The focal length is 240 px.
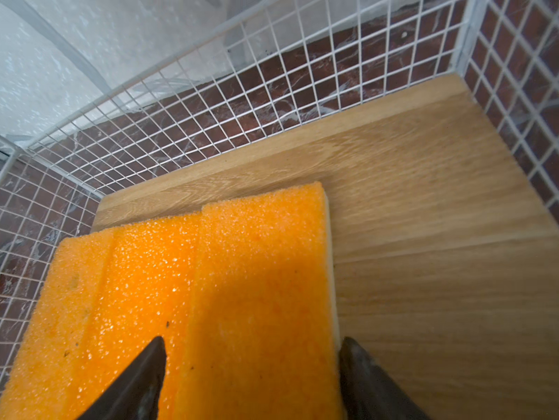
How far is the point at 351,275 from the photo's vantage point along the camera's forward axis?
0.117 metres

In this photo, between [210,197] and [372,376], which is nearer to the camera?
[372,376]

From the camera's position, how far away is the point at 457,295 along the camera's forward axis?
0.339ft

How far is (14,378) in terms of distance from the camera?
0.129m

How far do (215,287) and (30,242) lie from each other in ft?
1.002

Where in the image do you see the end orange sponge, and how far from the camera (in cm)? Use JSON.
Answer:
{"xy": [260, 272], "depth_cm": 10.9}

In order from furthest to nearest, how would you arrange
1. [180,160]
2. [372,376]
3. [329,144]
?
[180,160] → [329,144] → [372,376]

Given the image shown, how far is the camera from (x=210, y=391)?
0.093 m

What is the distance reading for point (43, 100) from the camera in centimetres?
32.8

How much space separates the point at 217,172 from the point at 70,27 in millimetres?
268

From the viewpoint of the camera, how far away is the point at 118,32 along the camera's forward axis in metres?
0.250

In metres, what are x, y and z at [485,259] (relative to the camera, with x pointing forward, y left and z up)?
(0.106, -0.081, -0.019)

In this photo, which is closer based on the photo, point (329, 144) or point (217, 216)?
point (217, 216)

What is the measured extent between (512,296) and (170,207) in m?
0.191

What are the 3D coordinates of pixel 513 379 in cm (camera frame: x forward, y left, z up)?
(8.9, -7.7, -5.3)

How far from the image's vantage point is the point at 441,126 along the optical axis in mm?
137

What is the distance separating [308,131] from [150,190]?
14.0cm

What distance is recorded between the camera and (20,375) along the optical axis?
5.03 inches
